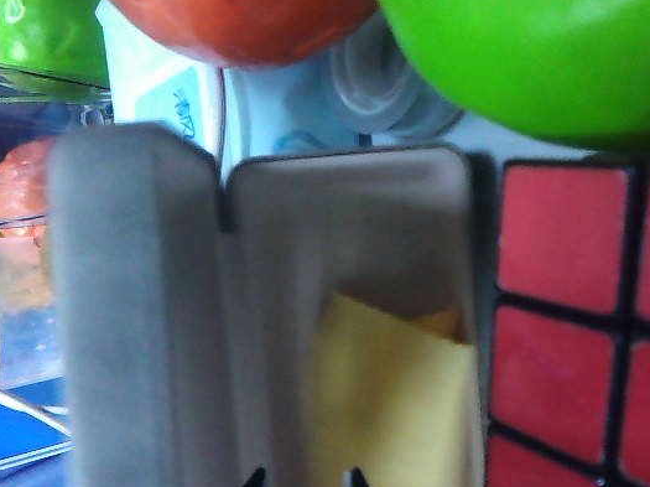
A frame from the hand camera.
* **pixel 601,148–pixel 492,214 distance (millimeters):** 67
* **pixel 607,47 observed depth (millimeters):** 59
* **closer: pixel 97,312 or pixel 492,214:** pixel 97,312
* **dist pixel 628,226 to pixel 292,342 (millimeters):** 76
